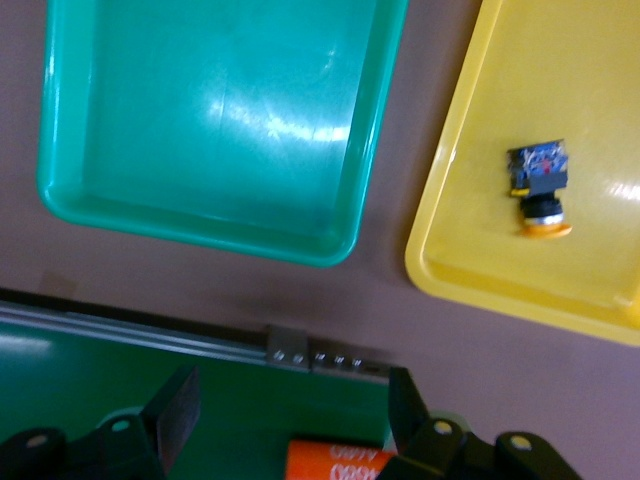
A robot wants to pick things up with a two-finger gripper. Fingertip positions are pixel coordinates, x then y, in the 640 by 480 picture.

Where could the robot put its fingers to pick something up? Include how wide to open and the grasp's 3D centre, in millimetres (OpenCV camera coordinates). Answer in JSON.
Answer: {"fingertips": [[526, 137], [538, 239]], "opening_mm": 90, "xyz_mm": [182, -45, 333]}

